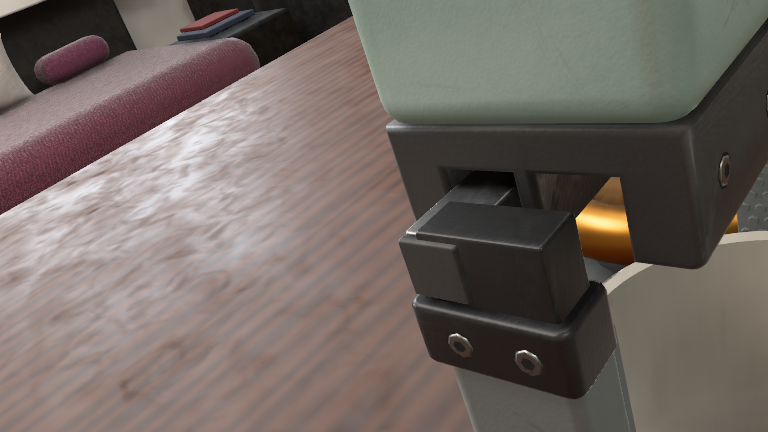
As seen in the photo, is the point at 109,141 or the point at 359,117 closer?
the point at 359,117

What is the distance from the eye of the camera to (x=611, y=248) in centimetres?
25.4

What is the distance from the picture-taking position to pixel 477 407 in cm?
10.7

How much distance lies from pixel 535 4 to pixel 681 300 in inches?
5.10

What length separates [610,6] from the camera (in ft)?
0.248

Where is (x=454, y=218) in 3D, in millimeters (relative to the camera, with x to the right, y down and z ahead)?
(10, 0, 96)

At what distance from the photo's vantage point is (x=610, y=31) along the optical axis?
77mm

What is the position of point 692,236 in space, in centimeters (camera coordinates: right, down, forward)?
(3.7, 0.2, 8.5)

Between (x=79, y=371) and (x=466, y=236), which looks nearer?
(x=466, y=236)

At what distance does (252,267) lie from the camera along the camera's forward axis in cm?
45.5

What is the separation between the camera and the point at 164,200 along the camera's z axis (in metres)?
0.615

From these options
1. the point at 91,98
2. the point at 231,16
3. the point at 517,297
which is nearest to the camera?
the point at 517,297

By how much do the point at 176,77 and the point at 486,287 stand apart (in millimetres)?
2456

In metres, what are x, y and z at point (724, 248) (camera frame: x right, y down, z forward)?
(0.086, 0.008, 0.178)

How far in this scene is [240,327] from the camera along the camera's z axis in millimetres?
396

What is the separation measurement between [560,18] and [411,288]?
304 mm

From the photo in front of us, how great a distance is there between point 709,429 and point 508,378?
0.460 ft

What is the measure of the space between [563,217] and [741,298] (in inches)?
4.81

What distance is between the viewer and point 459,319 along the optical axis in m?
0.097

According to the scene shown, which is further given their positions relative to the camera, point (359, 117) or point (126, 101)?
point (126, 101)

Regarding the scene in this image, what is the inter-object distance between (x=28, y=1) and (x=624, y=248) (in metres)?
3.057

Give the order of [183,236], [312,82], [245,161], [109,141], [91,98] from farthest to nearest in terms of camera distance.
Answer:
[91,98] > [109,141] > [312,82] > [245,161] > [183,236]

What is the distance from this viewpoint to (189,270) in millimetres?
479
